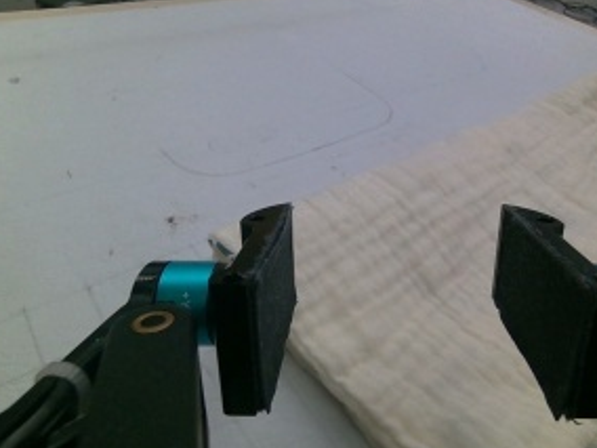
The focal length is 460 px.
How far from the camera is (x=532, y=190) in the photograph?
0.776 ft

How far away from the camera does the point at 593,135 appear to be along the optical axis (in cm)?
28.7

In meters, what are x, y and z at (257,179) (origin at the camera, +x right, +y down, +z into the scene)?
(-0.019, -0.022, 0.229)

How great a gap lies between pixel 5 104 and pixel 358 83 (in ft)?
0.684

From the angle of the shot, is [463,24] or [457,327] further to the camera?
[463,24]

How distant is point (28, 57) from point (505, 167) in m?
0.301

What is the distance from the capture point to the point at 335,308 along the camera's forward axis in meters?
0.172

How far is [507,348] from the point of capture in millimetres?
163

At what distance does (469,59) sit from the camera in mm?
367

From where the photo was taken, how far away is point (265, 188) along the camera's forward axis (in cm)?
22.4

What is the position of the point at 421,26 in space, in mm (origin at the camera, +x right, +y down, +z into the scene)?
(115, -186, 415)

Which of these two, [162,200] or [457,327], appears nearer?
[457,327]

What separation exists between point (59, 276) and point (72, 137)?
3.75 inches

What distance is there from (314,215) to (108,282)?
0.087 metres

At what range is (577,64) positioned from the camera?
38.6 centimetres

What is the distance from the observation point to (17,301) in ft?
0.557

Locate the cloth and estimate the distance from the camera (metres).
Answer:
[427,280], 0.186 metres

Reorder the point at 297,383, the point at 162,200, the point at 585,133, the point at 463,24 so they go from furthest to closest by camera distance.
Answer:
the point at 463,24 > the point at 585,133 > the point at 162,200 > the point at 297,383
